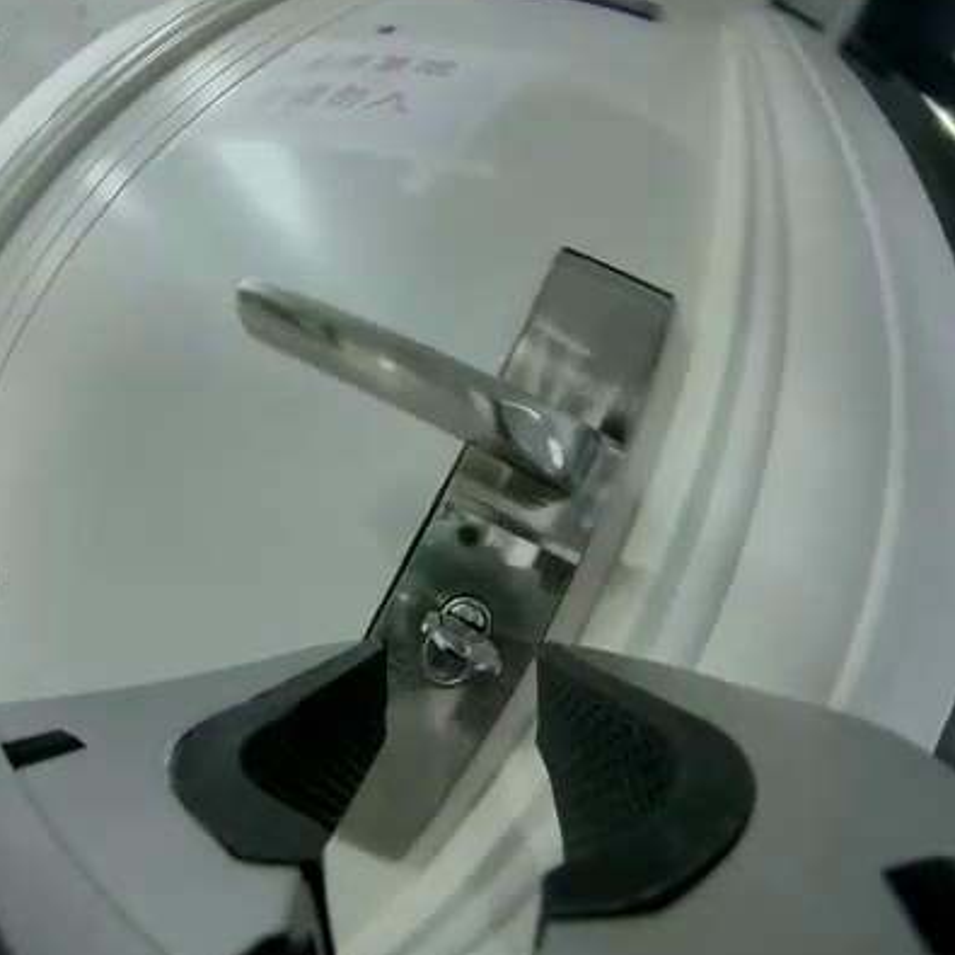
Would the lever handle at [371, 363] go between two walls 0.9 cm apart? No
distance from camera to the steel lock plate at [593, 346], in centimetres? 17.1
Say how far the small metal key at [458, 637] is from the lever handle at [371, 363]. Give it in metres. 0.110
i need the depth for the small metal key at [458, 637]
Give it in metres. 0.141
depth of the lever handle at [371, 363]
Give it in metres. 0.104
